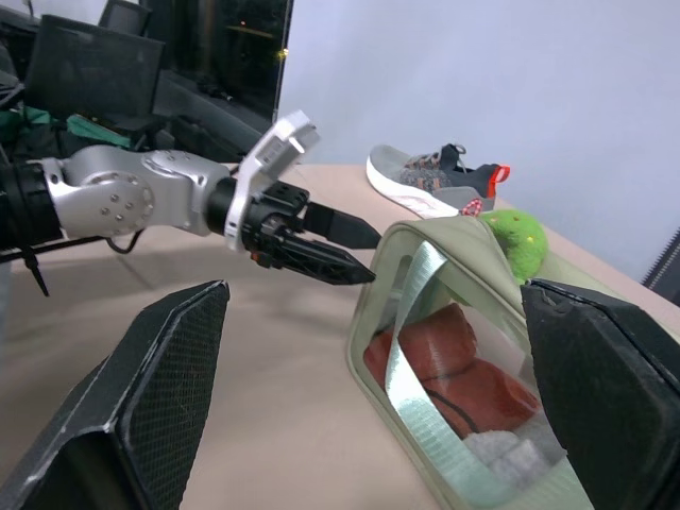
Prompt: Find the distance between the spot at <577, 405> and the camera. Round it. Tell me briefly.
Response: Estimated at 7 centimetres.

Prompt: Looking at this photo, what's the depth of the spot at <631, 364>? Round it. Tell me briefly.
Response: It's roughly 6 centimetres from the lens.

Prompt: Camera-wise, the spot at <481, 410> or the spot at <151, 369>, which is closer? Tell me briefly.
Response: The spot at <151, 369> is closest.

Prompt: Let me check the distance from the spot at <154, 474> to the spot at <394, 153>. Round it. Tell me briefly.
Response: About 75 centimetres, straight-line.

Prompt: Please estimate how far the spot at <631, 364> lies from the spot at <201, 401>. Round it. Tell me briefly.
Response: 7 centimetres

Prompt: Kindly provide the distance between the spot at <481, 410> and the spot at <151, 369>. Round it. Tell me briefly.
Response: Close to 26 centimetres.

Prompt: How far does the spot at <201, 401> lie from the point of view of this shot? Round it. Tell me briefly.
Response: It's roughly 8 centimetres from the lens.

